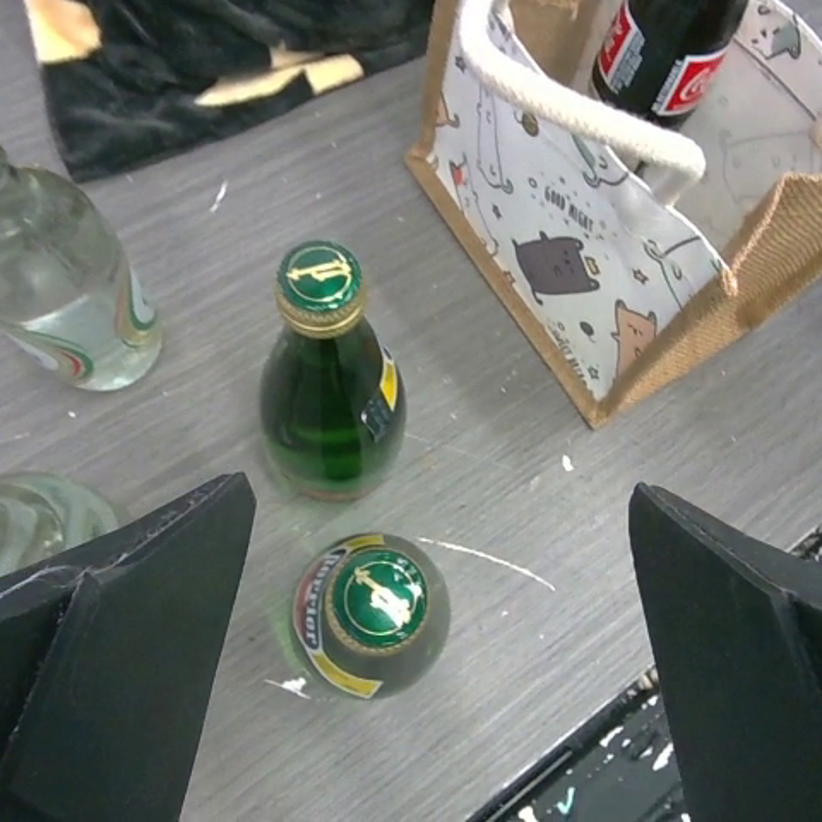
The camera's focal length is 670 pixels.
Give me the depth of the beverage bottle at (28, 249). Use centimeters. 25.6cm.
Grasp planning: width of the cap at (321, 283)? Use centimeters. 2.6cm.
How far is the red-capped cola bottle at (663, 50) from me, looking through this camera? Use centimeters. 31.4cm.
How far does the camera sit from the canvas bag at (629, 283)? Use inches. 12.6in.
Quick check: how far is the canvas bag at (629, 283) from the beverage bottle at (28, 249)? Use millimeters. 257mm.
